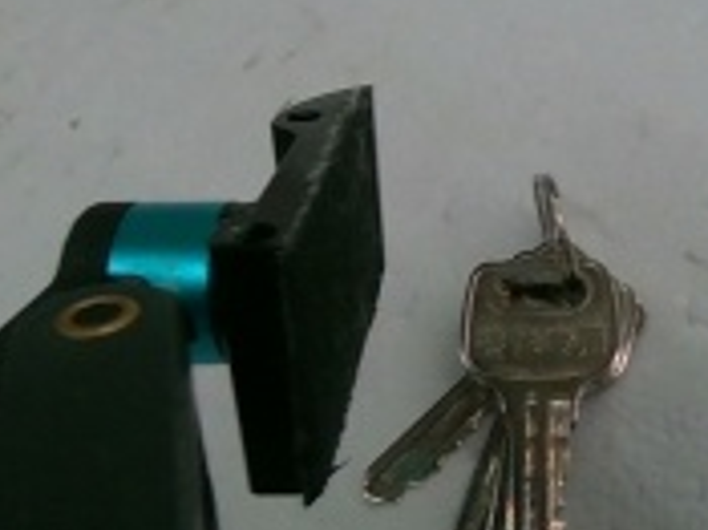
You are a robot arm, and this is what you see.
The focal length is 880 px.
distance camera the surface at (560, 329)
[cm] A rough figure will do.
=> 13
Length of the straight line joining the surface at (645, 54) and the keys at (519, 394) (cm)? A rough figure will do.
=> 7
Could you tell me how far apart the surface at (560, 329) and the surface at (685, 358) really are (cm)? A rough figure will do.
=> 2
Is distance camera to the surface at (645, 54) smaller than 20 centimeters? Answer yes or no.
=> Yes.
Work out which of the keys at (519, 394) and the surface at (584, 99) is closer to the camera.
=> keys at (519, 394)
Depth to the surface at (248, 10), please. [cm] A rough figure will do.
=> 19
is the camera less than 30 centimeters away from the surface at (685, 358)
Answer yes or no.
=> Yes.
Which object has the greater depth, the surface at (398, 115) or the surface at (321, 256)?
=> surface at (398, 115)
